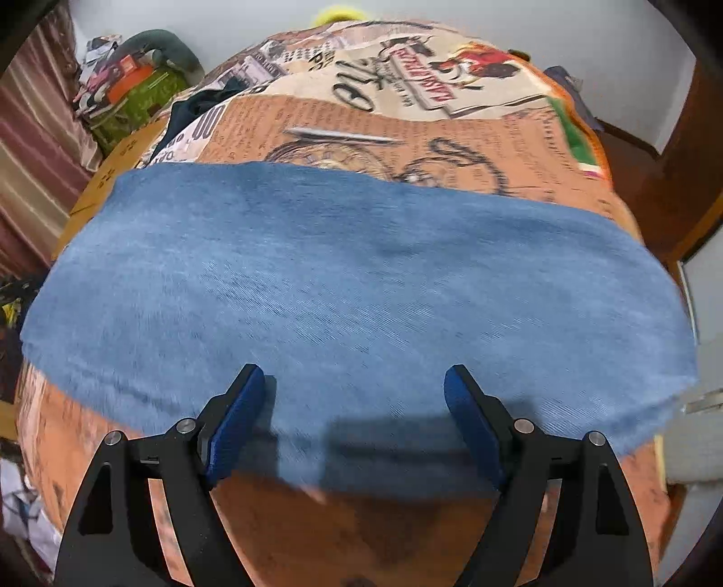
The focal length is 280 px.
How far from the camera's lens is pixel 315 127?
9.95 inches

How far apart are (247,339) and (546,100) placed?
42.6cm

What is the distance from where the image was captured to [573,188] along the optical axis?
0.167 meters

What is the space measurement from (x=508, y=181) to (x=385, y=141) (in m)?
0.136

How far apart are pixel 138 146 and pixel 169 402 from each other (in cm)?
83.6

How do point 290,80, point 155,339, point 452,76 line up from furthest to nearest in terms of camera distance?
1. point 452,76
2. point 290,80
3. point 155,339

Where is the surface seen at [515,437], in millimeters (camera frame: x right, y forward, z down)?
(47, 64, 40)

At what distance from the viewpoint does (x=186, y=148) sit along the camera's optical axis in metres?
0.248

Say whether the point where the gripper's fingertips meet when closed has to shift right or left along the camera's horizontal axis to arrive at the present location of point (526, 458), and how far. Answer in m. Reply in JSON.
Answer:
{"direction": "right", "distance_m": 0.045}

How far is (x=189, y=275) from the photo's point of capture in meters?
0.143

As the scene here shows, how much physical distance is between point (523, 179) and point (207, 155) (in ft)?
1.022

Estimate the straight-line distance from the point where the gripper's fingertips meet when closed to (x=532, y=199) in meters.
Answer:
0.178

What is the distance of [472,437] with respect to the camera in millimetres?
80

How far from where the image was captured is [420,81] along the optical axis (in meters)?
0.315

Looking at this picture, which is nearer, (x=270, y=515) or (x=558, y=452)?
(x=558, y=452)

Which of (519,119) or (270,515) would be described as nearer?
(270,515)

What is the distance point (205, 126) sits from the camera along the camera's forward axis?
0.254 meters

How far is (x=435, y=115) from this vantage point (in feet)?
0.910

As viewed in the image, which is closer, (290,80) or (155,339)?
(155,339)

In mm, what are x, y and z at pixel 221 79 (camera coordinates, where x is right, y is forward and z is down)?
(-336, 482, -563)

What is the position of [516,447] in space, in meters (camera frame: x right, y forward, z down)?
(0.047, 0.062, 0.043)

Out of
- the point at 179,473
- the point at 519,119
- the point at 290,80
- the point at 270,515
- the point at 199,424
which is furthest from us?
the point at 290,80

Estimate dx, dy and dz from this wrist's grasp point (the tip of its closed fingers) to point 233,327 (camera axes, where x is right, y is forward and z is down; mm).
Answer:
(-60, 1, -23)

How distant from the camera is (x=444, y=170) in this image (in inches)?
8.92

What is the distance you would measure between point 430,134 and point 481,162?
7.6 centimetres

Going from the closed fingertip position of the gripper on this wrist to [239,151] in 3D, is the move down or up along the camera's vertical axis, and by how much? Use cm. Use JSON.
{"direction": "up", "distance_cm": 18.8}

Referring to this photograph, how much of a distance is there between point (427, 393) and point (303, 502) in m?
0.075
